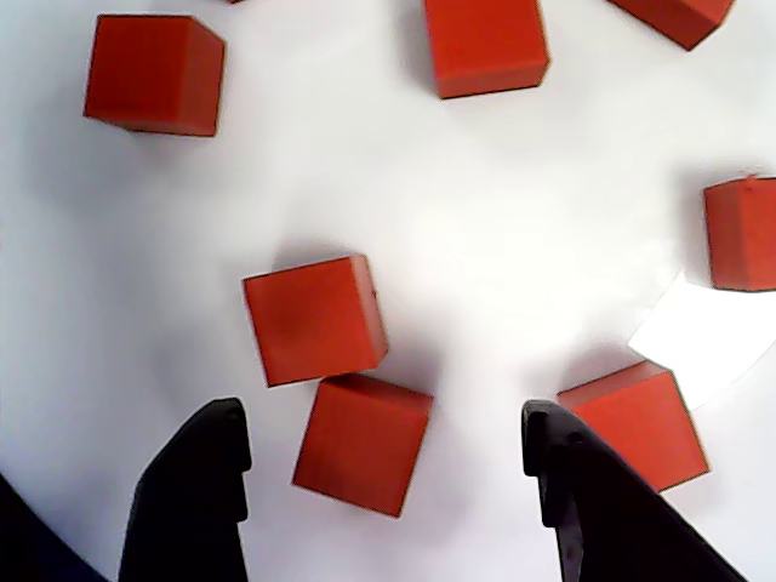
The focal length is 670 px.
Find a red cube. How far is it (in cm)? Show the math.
Location: (367, 421)
Edge pixels: (308, 425), (416, 457)
Size in pixels = sqrt((416 - 308)**2 + (457 - 425)**2) = 113 px
Physical size ~ 2.2 cm
Depth = focal length * physical size / size in pixels = 670 * 2.2 / 113 = 13.0 cm
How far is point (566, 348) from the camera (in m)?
0.144
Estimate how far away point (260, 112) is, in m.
0.143
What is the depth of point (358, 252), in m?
0.143
